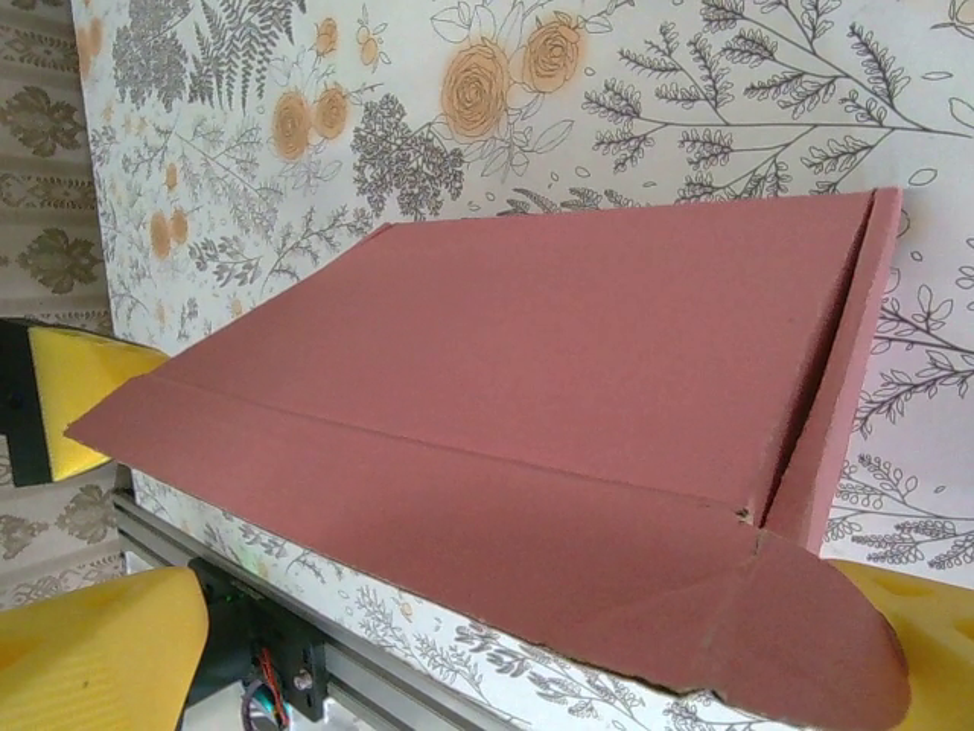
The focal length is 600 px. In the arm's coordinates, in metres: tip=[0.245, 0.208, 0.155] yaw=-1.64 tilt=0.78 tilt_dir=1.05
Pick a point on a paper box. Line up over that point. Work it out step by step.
Paper box: pixel (579, 381)
Where the gripper would land: (776, 425)
Offset right in the picture ≈ -0.005 m
Offset up in the picture ≈ 0.029 m
Picture right, in the arm's axes = (cos(yaw), sin(yaw)) = (cos(-1.64), sin(-1.64)) = (-0.069, -0.998)
Picture up, in the arm's axes = (-sin(yaw), cos(yaw)) = (0.998, -0.069)
Move = offset right · picture right + offset up · picture up = -0.005 · (-0.069, -0.998) + 0.029 · (0.998, -0.069) = (0.029, 0.003) m
Target = tip + move = (0.245, 0.208) + (0.029, 0.003) = (0.274, 0.211) m
Length of the move = √(0.029² + 0.003²) = 0.029 m
Lined up before the move (within 0.02 m)? 0.029 ≥ 0.02, so no
